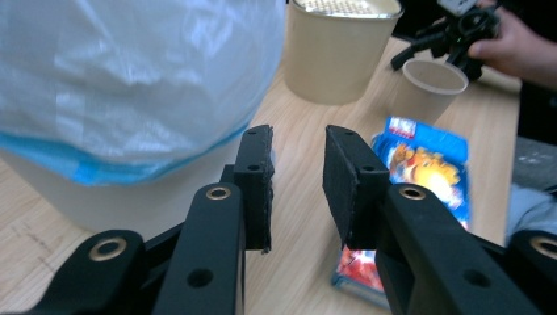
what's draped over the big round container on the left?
a plastic bag
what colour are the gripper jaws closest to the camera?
black
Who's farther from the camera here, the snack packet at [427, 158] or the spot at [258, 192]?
The snack packet at [427, 158], I'd say.
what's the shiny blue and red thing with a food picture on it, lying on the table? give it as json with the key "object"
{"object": "snack packet"}
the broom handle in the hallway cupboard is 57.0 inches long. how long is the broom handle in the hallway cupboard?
57.0 inches
